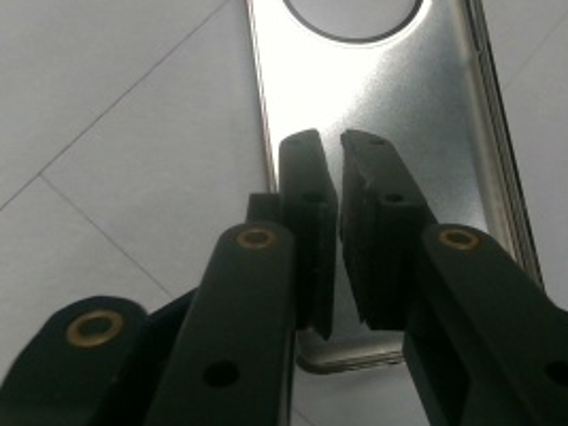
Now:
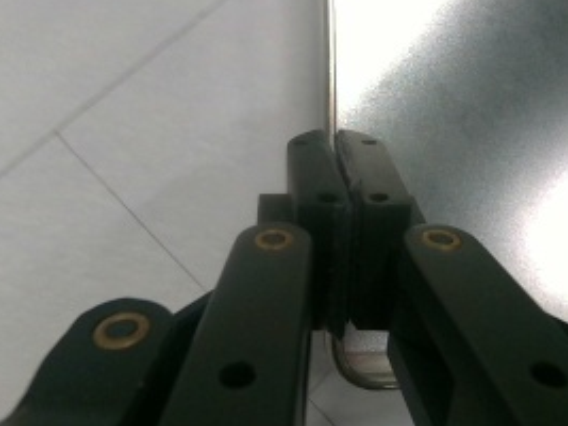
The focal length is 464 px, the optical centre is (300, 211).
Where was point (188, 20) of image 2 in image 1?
[145, 69]
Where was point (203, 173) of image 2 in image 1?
[165, 198]
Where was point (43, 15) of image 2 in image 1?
[23, 76]
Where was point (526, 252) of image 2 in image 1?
hidden
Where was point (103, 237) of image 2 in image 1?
[84, 259]
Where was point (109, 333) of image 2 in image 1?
on the gripper
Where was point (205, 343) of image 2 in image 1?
on the gripper
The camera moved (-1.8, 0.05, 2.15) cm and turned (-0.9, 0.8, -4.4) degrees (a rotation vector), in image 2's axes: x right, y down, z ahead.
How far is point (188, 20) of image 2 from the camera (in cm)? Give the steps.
Match in image 1: (145, 69)
Lens distortion: small
With the camera's turn undone = (145, 69) rotated by (0.9, -0.8, 4.4) degrees = (149, 48)
Disparity in x = 149 - 188 = -39 px
Pixels from centre = 149 - 300 = -151 px
Depth = (focal length * move right - pixels from centre * move ahead) / disparity = (464 * (-1.8) - (-151) * 2.15) / (-39) = (-835.2 - (-324.65)) / (-39) = -510.55 / (-39) = 13.1 cm
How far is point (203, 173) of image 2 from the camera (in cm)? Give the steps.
Match in image 1: (165, 198)
Lens distortion: small
With the camera's turn undone = (165, 198) rotated by (0.9, -0.8, 4.4) degrees = (160, 180)
Disparity in x = 160 - 203 = -43 px
Pixels from centre = 160 - 300 = -140 px
Depth = (focal length * move right - pixels from centre * move ahead) / disparity = (464 * (-1.8) - (-140) * 2.15) / (-43) = (-835.2 - (-301)) / (-43) = -534.2 / (-43) = 12.4 cm
